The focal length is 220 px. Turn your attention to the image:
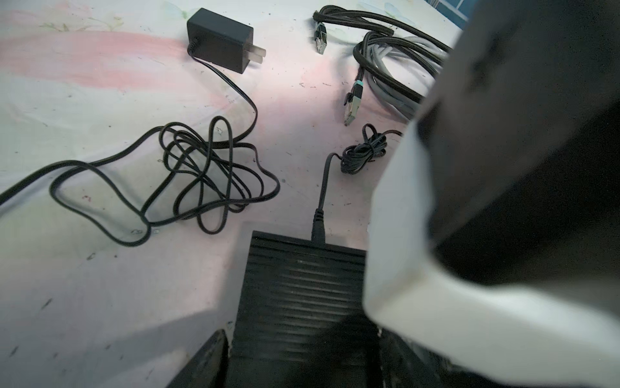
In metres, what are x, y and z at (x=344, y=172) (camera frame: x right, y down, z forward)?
(0.036, -0.030, 0.182)

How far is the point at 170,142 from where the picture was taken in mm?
148

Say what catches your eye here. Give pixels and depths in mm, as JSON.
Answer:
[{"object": "black power adapter", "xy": [221, 40], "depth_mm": 190}]

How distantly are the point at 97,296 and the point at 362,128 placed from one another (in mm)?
226

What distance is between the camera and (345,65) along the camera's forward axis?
27.1 cm

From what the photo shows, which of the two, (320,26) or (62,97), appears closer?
(62,97)

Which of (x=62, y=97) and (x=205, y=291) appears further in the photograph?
(x=62, y=97)

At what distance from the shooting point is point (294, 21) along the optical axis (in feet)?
0.966

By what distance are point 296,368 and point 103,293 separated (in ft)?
0.318

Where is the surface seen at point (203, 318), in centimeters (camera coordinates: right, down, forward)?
(-4.9, 5.0, 10.9)

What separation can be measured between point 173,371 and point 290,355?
0.055 meters

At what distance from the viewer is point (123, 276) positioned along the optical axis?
109mm

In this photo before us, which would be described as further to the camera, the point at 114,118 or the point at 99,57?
the point at 99,57

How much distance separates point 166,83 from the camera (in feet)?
0.593

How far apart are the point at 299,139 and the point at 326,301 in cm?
13.1

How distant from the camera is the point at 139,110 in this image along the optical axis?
161mm

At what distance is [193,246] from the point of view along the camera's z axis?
124 millimetres

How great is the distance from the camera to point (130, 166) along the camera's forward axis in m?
0.138
